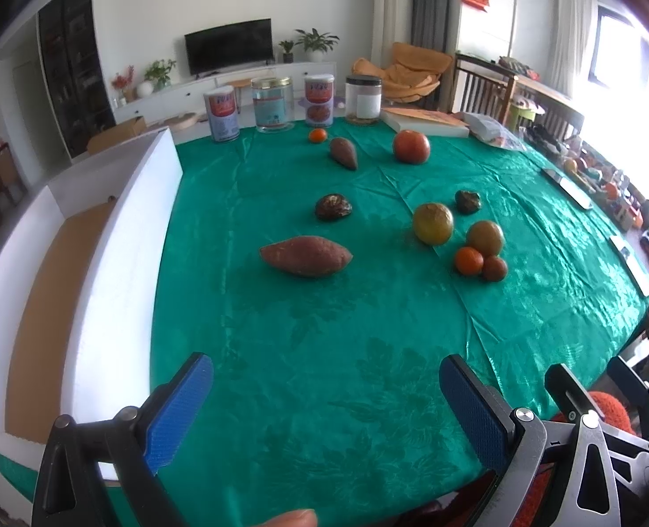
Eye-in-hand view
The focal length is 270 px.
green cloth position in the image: [328, 383]
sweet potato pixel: [306, 260]
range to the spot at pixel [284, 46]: 207 cm
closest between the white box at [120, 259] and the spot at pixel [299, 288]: the white box at [120, 259]
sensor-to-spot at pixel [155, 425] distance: 6 cm
